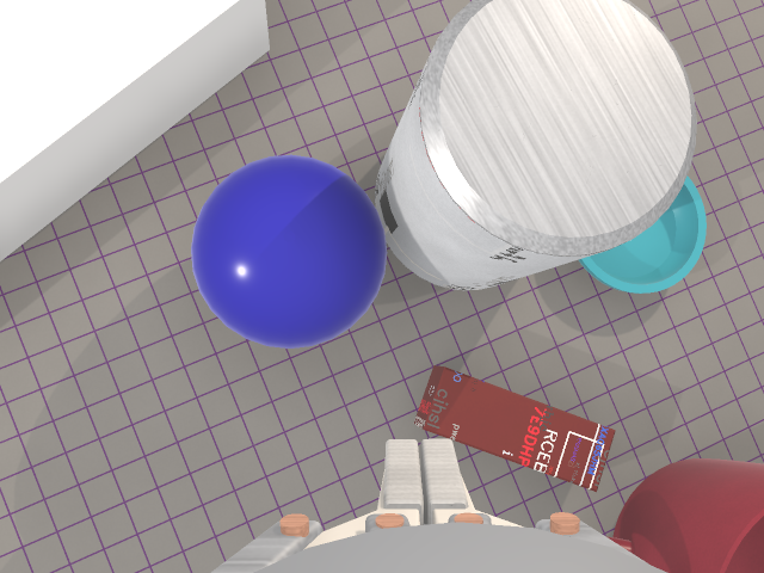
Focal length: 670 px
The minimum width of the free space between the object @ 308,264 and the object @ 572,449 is 1.5 inches.
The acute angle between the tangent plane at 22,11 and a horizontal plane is 0°.
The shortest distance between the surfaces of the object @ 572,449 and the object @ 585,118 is 1.2 inches.
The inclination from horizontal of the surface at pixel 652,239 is 0°.
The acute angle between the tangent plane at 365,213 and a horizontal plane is 54°.
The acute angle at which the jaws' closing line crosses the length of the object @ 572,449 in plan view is 21°.
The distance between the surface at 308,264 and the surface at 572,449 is 4.9 inches.
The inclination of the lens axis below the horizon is 81°.
